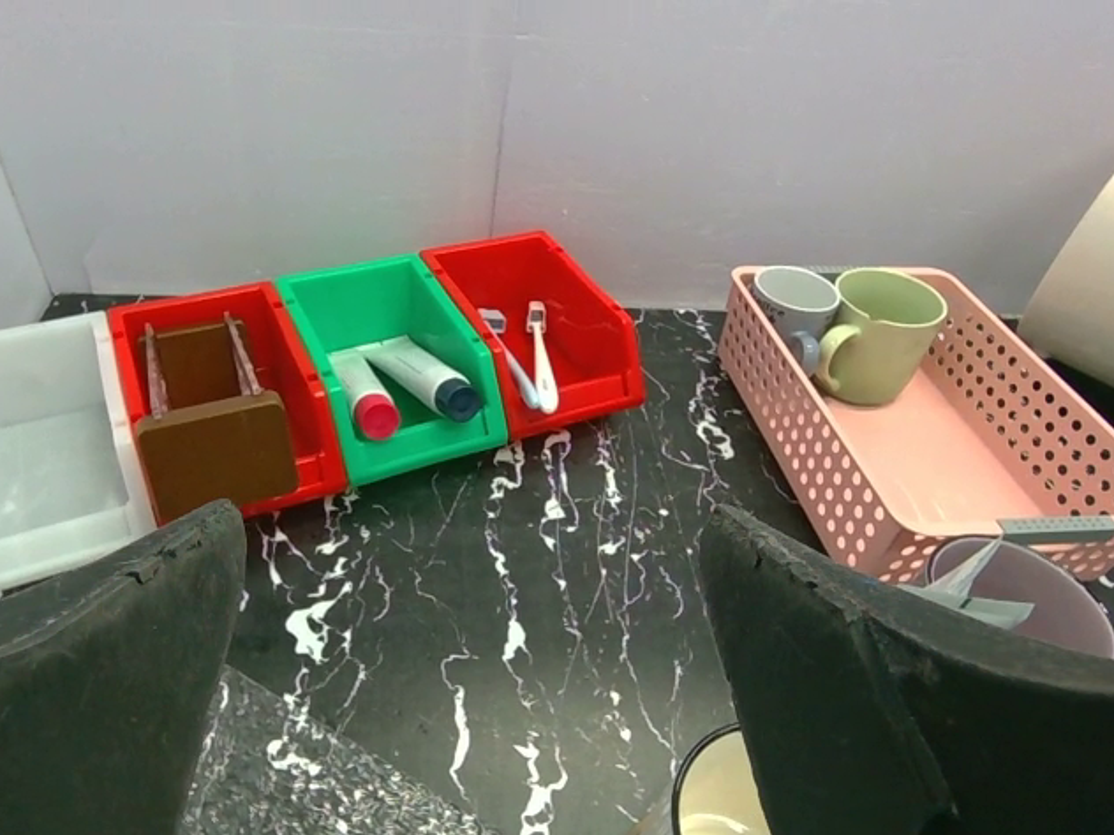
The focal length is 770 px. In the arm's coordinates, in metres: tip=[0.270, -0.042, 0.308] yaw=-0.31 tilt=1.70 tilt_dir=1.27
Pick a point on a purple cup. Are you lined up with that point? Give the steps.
Purple cup: at (1017, 576)
Going straight down, the gripper lands: below the image
Gap right in the image ≈ 0.306 m
Gap up in the image ≈ 0.145 m
Image right, in the arm's axes = (cos(yaw), sin(yaw)) = (cos(-0.31), sin(-0.31)) = (0.952, -0.305)
Image up, in the arm's axes = (-sin(yaw), cos(yaw)) = (0.305, 0.952)
Move = gap right × image right + gap up × image up = 0.306 × (0.952, -0.305) + 0.145 × (0.305, 0.952) = (0.336, 0.045) m
Target = tip + move = (0.270, -0.042) + (0.336, 0.045) = (0.606, 0.003) m
Length of the move = √(0.336² + 0.045²) = 0.339 m
Lined up (within 0.02 m)? 0.339 ≥ 0.02, so no
